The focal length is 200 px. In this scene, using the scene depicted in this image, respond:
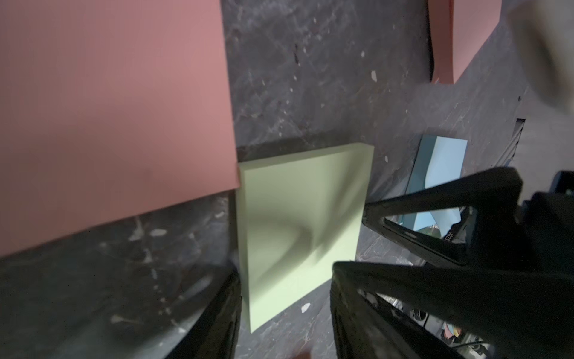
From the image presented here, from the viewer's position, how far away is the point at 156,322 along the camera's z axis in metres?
0.077

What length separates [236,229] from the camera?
0.282 feet

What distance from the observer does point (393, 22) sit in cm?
10.4

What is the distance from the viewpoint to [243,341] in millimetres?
110

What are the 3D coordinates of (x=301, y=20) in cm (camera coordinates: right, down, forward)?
(0.6, -5.3, 7.5)

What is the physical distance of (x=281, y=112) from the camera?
82 mm

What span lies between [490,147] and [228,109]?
0.403 meters

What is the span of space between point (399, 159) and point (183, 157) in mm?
146

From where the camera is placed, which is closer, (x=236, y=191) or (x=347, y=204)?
(x=236, y=191)

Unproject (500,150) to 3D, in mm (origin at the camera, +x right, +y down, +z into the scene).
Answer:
(371, -33, 347)

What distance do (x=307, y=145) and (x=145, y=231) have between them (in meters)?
0.070

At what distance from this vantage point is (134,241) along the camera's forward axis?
6.5 centimetres

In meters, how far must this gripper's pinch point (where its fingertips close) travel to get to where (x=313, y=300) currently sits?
0.059

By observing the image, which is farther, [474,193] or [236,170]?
[474,193]

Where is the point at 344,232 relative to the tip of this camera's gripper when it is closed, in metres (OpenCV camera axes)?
(0.032, -0.019, 0.017)

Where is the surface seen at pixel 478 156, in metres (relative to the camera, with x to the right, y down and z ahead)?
(0.268, -0.019, 0.280)

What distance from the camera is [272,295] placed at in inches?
3.65

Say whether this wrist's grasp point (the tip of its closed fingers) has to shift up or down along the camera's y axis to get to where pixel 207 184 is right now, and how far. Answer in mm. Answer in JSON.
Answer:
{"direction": "up", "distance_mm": 46}

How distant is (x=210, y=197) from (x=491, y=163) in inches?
18.15

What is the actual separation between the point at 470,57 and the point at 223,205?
188mm

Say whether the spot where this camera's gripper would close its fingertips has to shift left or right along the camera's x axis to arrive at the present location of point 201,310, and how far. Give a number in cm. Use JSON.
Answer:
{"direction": "left", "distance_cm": 3.7}

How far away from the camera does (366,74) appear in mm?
104

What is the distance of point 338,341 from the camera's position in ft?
0.267

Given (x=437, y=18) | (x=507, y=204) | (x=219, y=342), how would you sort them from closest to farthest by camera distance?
1. (x=219, y=342)
2. (x=507, y=204)
3. (x=437, y=18)

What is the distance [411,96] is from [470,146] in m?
0.178

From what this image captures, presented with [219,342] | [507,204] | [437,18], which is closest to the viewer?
[219,342]

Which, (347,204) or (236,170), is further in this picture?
(347,204)
